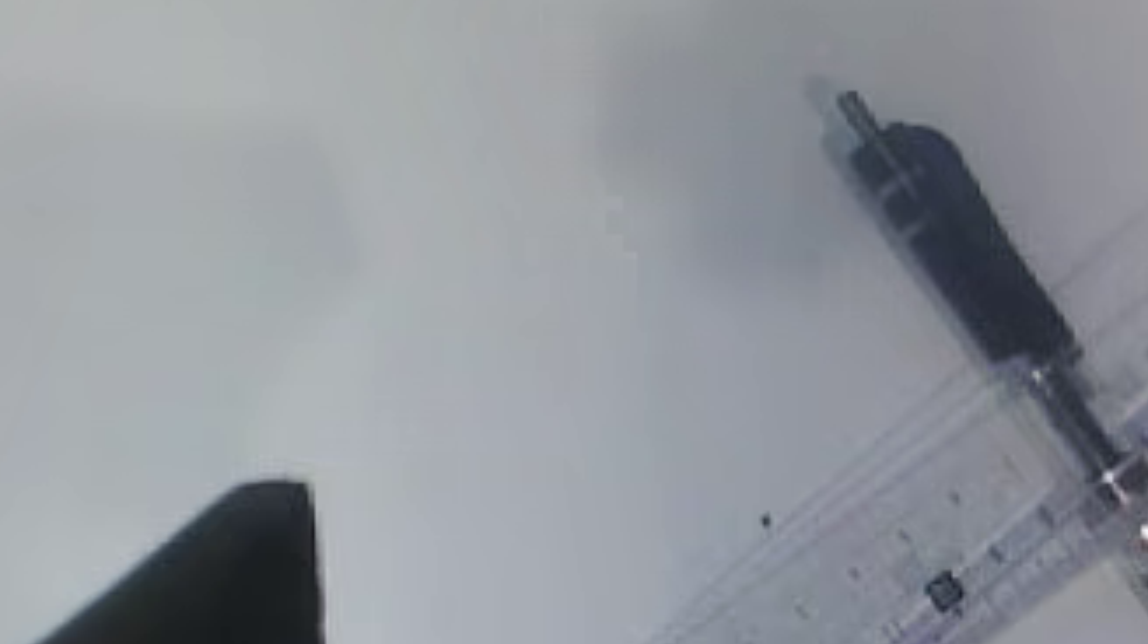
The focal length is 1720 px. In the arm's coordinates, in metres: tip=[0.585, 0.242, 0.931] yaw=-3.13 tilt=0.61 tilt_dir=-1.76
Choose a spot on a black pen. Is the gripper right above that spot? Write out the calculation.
Black pen: at (992, 281)
Where the gripper would land: (639, 564)
Offset right in the picture: about 0.056 m
Offset up in the picture: about 0.045 m
Picture right, in the arm's axes = (cos(yaw), sin(yaw)) = (cos(-3.13), sin(-3.13)) = (-1.000, -0.012)
Picture up, in the arm's axes = (-sin(yaw), cos(yaw)) = (0.012, -1.000)
Move = offset right * picture right + offset up * picture up = 0.056 * (-1.000, -0.012) + 0.045 * (0.012, -1.000) = (-0.055, -0.046) m
Goal = tip + move = (0.585, 0.242) + (-0.055, -0.046) = (0.530, 0.196) m
Length of the move = sqrt((-0.055)^2 + (-0.046)^2) = 0.072 m
Lined up (within 0.02 m)? 0.072 >= 0.02, so no
